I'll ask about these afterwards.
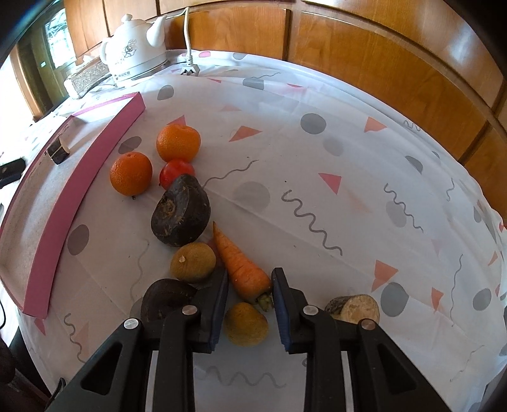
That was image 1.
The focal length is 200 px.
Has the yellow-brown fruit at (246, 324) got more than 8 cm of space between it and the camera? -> Yes
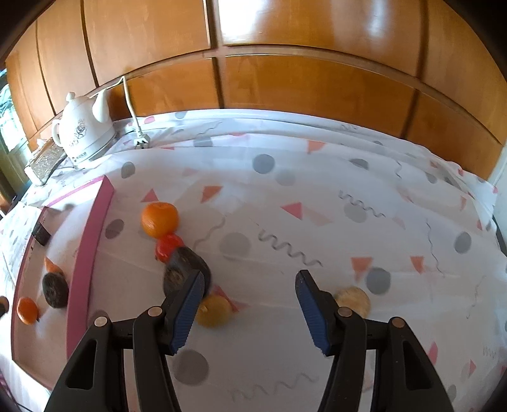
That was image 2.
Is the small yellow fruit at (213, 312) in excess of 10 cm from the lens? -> Yes
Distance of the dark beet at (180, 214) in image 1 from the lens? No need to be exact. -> Around 11 cm
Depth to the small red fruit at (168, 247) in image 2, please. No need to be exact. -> Around 17 cm
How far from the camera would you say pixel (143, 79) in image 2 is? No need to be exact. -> Around 31 cm
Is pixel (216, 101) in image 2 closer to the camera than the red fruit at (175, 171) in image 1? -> No
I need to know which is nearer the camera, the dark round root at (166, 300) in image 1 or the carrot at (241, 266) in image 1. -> The dark round root
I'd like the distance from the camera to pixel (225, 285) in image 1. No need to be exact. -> Around 10 cm
